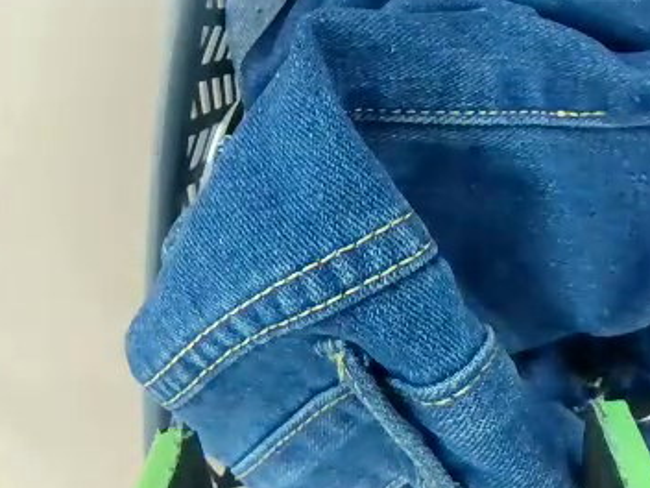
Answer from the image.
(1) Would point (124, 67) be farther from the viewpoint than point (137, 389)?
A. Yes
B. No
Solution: B.
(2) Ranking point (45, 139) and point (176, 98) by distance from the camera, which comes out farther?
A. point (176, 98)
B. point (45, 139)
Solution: B.
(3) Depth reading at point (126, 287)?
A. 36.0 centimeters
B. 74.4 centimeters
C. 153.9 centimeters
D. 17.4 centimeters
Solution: A.
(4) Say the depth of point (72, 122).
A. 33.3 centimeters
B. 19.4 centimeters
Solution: A.
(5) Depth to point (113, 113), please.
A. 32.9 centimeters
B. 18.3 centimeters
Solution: A.
